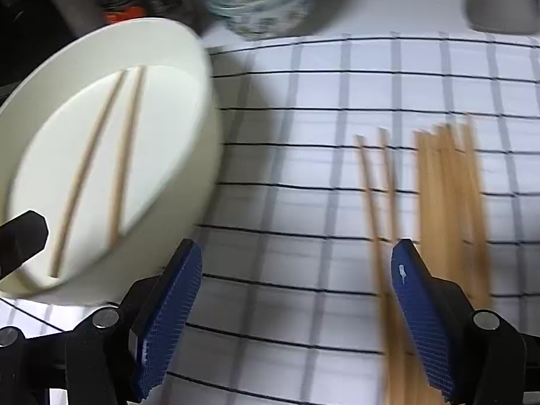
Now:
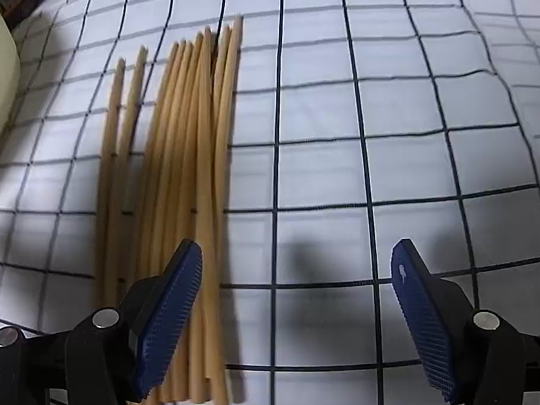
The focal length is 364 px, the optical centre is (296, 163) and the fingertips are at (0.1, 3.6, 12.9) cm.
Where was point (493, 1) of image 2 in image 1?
out of view
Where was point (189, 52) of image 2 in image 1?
[434, 143]
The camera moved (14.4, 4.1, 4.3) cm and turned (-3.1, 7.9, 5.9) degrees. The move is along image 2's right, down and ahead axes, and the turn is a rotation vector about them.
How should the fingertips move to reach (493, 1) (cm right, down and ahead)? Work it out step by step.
Same point in image 1: out of view, so can't triangulate
Estimated depth ≈ 23.8 cm
Right of the camera ≈ 15.8 cm
Down from the camera ≈ -13.0 cm
Offset = (right, down, depth) − fingertips = (15.8, -13.0, 23.8) − (0.1, 3.6, 12.9) = (15.7, -16.6, 10.9) cm
Between the fingers? no
